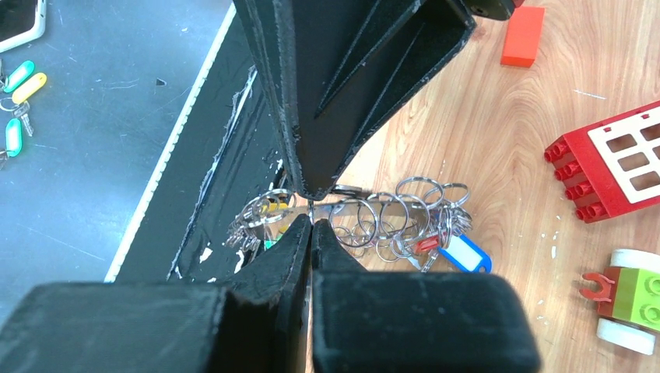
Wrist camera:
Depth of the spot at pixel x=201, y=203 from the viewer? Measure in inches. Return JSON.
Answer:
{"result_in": 12.5}
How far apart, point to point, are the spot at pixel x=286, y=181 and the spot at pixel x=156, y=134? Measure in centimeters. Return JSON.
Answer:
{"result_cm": 15.2}
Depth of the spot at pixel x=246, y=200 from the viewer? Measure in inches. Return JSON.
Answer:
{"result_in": 12.3}
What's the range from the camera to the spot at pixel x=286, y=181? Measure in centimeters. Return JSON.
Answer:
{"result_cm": 32.0}
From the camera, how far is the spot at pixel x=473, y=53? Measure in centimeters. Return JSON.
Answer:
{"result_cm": 29.8}
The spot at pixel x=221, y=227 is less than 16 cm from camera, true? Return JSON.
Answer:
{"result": false}
